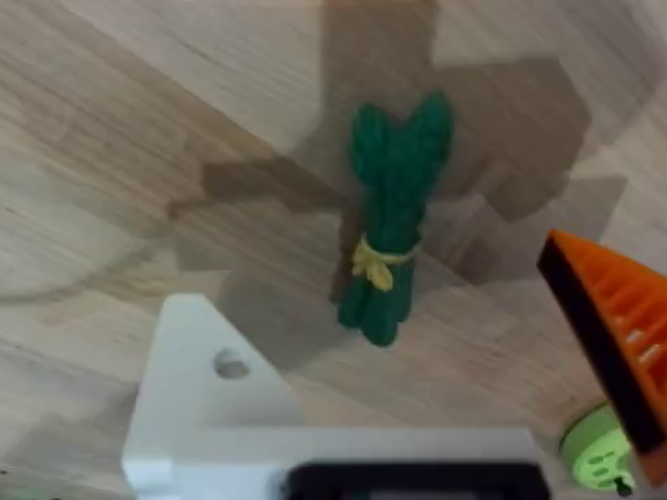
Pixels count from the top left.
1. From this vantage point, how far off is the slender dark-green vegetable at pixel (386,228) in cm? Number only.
17.9
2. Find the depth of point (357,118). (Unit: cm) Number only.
17.1
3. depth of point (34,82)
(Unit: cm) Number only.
15.0
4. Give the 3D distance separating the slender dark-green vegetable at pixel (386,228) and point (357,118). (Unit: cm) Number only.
3.9
